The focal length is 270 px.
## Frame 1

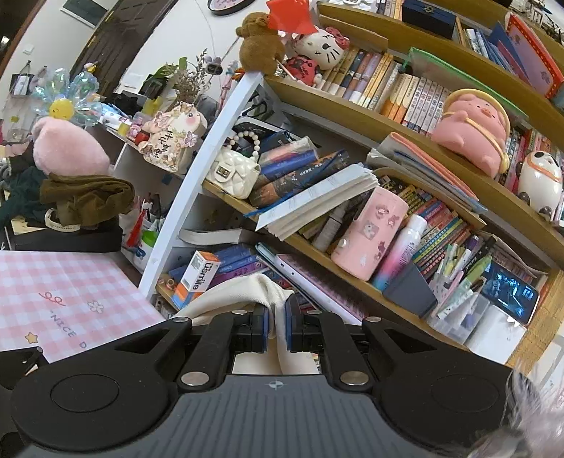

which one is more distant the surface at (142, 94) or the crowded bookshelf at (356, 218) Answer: surface at (142, 94)
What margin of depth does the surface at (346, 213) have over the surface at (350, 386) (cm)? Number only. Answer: 49.0
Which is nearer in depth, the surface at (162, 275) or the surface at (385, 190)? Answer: surface at (385, 190)
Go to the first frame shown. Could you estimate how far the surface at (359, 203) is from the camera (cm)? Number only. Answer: 52.7
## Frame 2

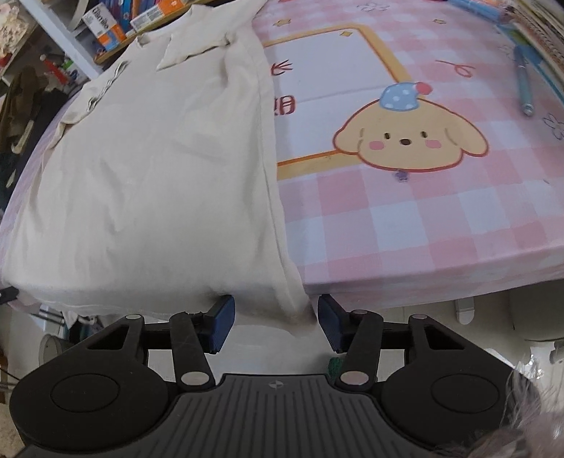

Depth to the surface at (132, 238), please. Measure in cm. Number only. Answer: 18.1
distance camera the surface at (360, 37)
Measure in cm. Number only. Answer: 21.9
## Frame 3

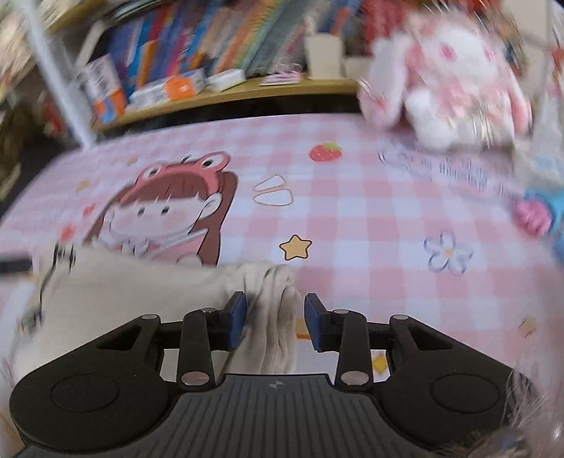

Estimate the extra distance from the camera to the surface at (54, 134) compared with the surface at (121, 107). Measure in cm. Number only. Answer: 8.2
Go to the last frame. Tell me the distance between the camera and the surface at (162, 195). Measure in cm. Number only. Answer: 30.0
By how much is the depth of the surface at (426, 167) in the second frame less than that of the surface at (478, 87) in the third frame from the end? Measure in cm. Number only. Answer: 27.6
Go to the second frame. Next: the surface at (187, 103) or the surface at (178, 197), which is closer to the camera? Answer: surface at (178, 197)
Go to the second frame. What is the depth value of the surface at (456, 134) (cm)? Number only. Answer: 14.1
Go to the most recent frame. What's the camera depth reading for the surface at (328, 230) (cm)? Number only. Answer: 22.4
